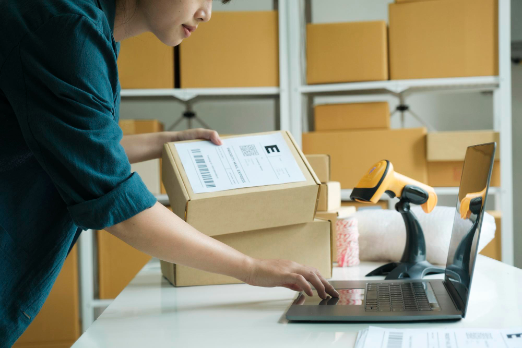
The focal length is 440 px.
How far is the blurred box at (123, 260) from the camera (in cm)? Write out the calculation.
Edges: (103, 230), (103, 299)
Real span ≈ 29.3 cm
Apparent span = 299 − 230 = 69 px
Distance = focal length × real span / apparent span = 440 × 29.3 / 69 = 186.8 cm
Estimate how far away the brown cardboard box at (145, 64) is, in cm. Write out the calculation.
Edges: (117, 60), (173, 60)
Real span ≈ 24.5 cm
Apparent span = 173 − 117 = 56 px
Distance = focal length × real span / apparent span = 440 × 24.5 / 56 = 192.5 cm
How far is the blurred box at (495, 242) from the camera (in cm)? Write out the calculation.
Edges: (491, 210), (491, 257)
Real span ≈ 19.0 cm
Apparent span = 257 − 210 = 47 px
Distance = focal length × real span / apparent span = 440 × 19.0 / 47 = 177.9 cm
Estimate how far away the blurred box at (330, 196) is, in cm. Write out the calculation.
Edges: (328, 181), (328, 211)
Real span ≈ 7.4 cm
Apparent span = 211 − 181 = 30 px
Distance = focal length × real span / apparent span = 440 × 7.4 / 30 = 108.5 cm
